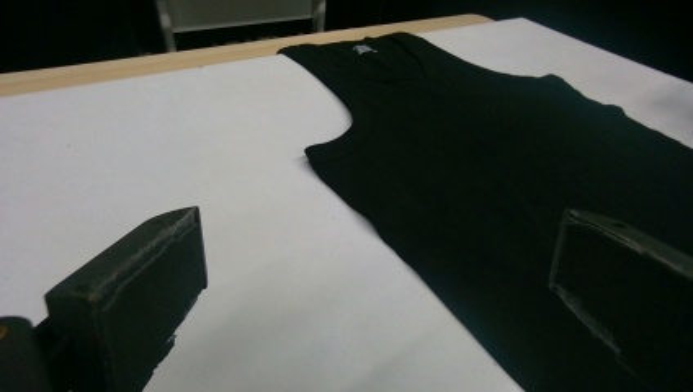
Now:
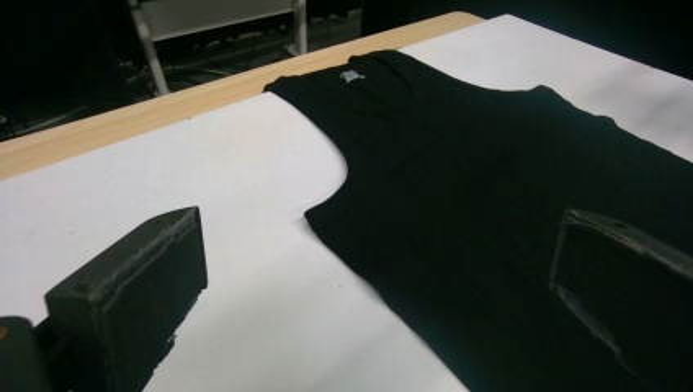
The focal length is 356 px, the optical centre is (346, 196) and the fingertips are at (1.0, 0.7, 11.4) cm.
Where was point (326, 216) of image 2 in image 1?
[327, 156]
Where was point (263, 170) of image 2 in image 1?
[268, 114]
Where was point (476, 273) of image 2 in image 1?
[475, 219]
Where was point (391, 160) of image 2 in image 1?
[396, 118]
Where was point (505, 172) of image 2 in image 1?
[511, 140]
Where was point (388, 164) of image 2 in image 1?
[393, 120]
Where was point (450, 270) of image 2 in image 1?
[448, 214]
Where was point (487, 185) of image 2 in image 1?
[492, 148]
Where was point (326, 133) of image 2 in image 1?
[333, 91]
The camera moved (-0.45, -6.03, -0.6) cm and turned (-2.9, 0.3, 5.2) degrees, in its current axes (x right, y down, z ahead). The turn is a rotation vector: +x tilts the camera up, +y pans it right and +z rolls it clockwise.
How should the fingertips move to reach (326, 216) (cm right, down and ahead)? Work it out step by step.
Same point in image 1: (327, 156)
Lens distortion: small
Corrected for the turn = (327, 156) rotated by (2.9, -0.3, -5.2) degrees = (321, 140)
Shift in y = 140 - 216 = -76 px
Pixels from centre = 140 - 196 = -56 px
Depth = (focal length * move down - pixels from centre * move ahead) / shift = (356 * (-6.03) - (-56) * (-0.6)) / (-76) = (-2146.68 - 33.6) / (-76) = -2180.28 / (-76) = 28.7 cm
Right of the camera = (x - centre x) * depth / focal length = (326 - 346) * 28.7 / 356 = -1.6 cm
Down from the camera = (y - centre y) * depth / focal length = (216 - 196) * 28.7 / 356 = 1.6 cm
From the fingertips = (right, down, depth) - fingertips = (-1.6, 1.6, 28.7) - (1.0, 0.7, 11.4) = (-2.6, 0.9, 17.3) cm
Would the fingertips close on that exact spot? no
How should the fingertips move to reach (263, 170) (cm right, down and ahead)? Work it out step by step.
Same point in image 1: (268, 114)
Lens distortion: small
Corrected for the turn = (268, 114) rotated by (2.9, -0.3, -5.2) degrees = (257, 102)
Shift in y = 102 - 170 = -68 px
Pixels from centre = 102 - 196 = -94 px
Depth = (focal length * move down - pixels from centre * move ahead) / shift = (356 * (-6.03) - (-94) * (-0.6)) / (-68) = (-2146.68 - 56.4) / (-68) = -2203.08 / (-68) = 32.4 cm
Right of the camera = (x - centre x) * depth / focal length = (263 - 346) * 32.4 / 356 = -7.6 cm
Down from the camera = (y - centre y) * depth / focal length = (170 - 196) * 32.4 / 356 = -2.4 cm
From the fingertips = (right, down, depth) - fingertips = (-7.6, -2.4, 32.4) - (1.0, 0.7, 11.4) = (-8.6, -3.1, 21.0) cm
Would the fingertips close on that exact spot? no
